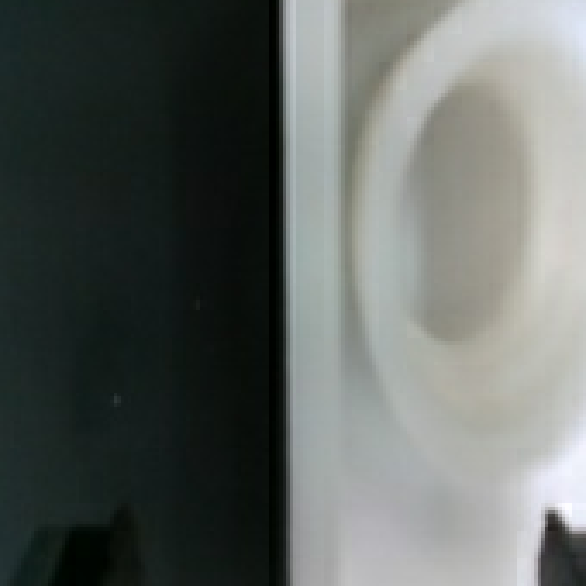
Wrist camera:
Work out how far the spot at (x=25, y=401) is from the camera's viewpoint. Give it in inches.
roughly 3.9 inches

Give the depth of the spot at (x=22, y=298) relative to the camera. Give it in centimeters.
roughly 9.7 centimeters

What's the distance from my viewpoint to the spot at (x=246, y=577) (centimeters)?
roughly 10.1 centimeters

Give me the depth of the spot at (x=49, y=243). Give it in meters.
roughly 0.096 meters

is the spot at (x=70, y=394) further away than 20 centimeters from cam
nope

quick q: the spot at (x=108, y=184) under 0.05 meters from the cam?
nope

